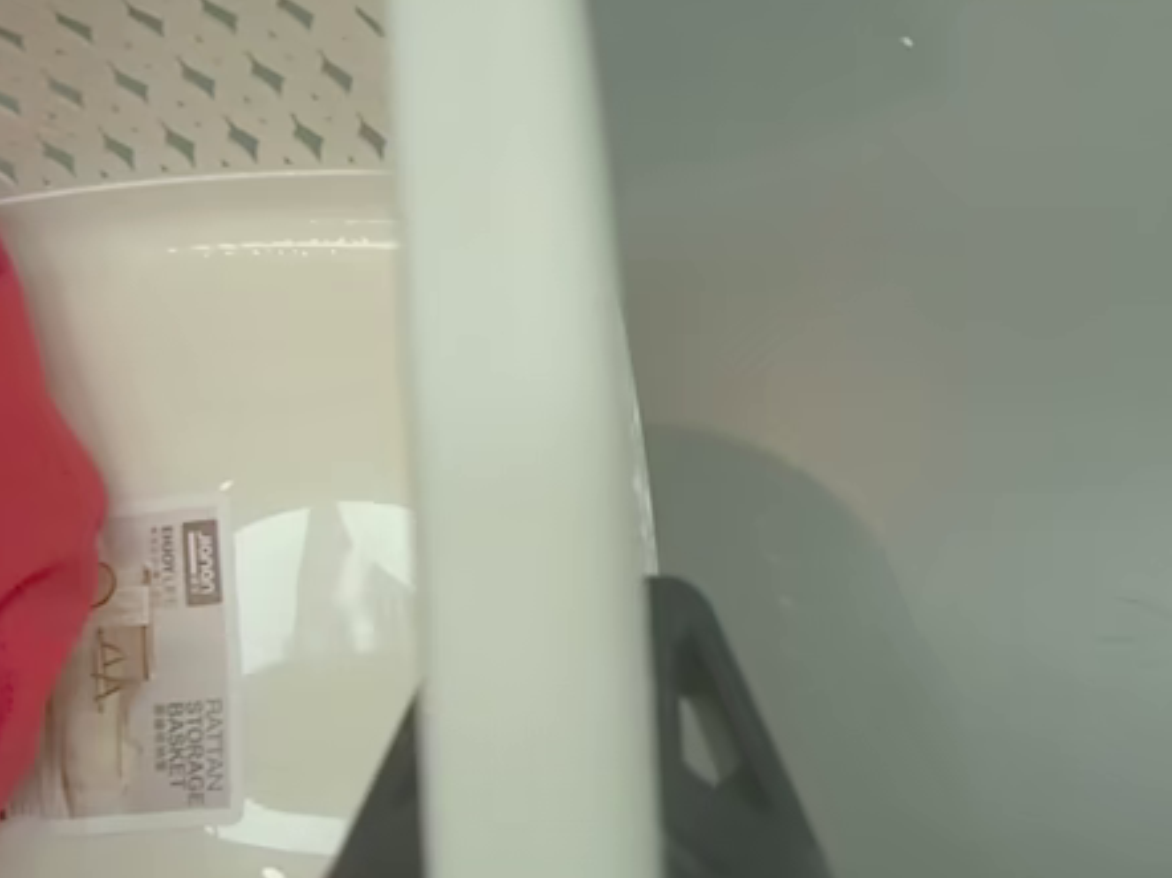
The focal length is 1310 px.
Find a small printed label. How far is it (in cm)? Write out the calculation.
Pixel: (139, 752)
Endpoints: (124, 510), (124, 826)
Span in pixels = 826 - 510 = 316 px
Physical span: about 5.6 cm
Distance = focal length * physical span / span in pixels = 1310 * 5.6 / 316 = 23.2 cm
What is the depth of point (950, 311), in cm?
20.8
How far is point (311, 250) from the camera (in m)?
0.23
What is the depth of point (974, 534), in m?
0.20
